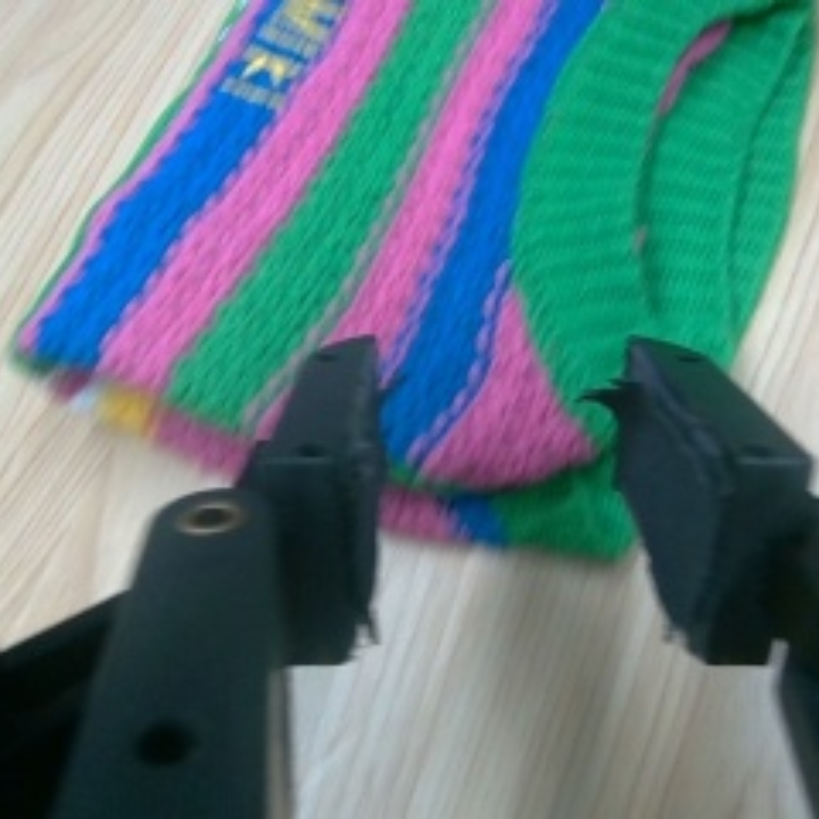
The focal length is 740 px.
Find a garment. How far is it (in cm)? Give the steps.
Pixel: (407, 220)
Opposite edges: (162, 117), (750, 316)
Size in pixels = sqrt((750 - 162)**2 + (316 - 117)**2) = 621 px
Real size ~ 13.6 cm
Depth = focal length * real size / size in pixels = 740 * 13.6 / 621 = 16.2 cm
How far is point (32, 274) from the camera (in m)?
0.19
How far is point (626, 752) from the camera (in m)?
0.11
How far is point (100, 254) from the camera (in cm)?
15.7
